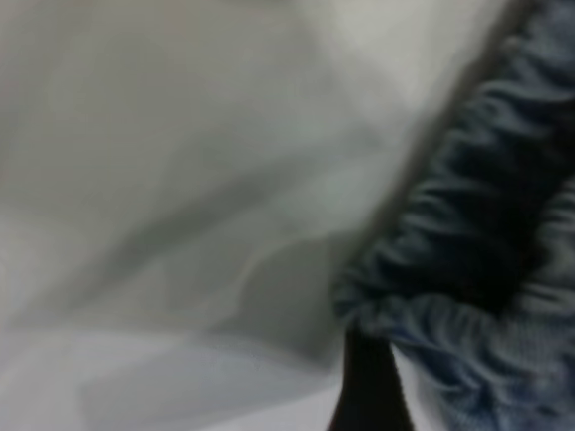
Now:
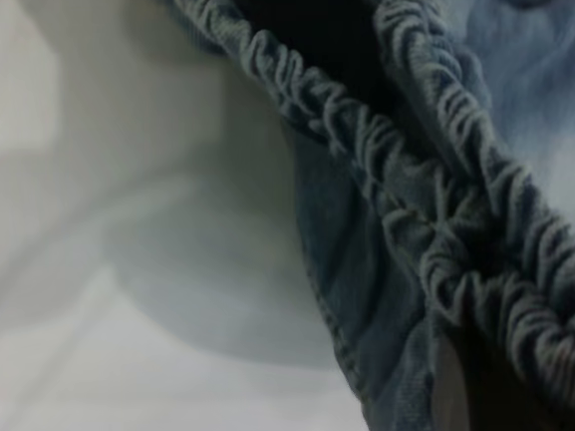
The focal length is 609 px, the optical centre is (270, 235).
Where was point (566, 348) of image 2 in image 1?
on the gripper
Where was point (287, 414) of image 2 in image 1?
out of view
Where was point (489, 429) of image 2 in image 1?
on the gripper
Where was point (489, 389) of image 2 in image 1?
on the gripper
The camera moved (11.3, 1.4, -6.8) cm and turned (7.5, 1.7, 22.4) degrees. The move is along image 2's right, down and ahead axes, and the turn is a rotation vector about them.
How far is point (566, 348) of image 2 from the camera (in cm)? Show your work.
In image 1: it moves with the camera, so can't triangulate
Depth by eye ≈ 10.9 cm
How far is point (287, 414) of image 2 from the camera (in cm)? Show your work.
In image 1: out of view, so can't triangulate
Depth by eye ≈ 31.3 cm
